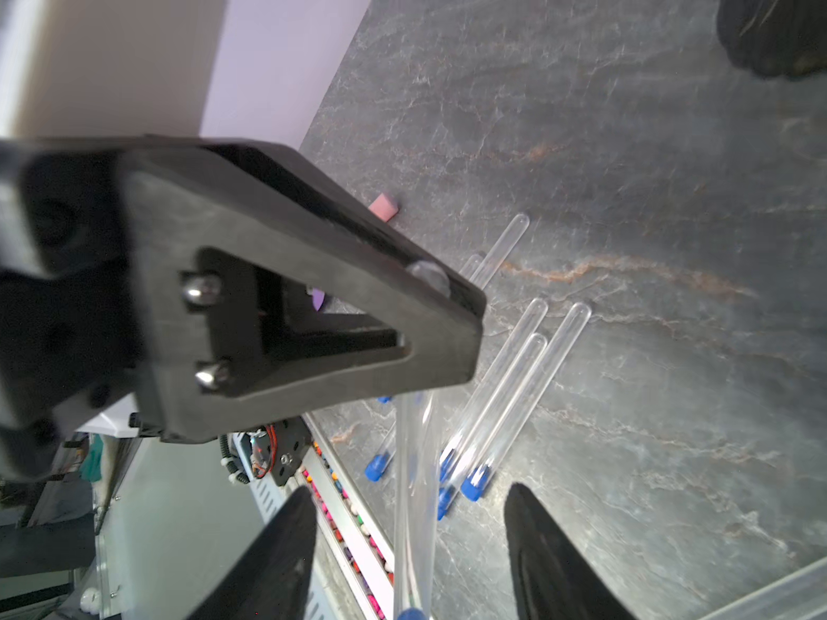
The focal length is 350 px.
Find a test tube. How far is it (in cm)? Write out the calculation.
Location: (523, 402)
Edges: (465, 495), (583, 303)
Size in pixels = √((583 − 465)² + (495 − 303)²) = 225 px
True size ≈ 16.1 cm
Distance = focal length × true size ÷ size in pixels = 350 × 16.1 ÷ 225 = 25.0 cm
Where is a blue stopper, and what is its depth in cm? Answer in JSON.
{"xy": [379, 464], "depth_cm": 32.9}
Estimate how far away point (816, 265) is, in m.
0.19
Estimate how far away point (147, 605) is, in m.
0.55
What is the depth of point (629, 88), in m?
0.28
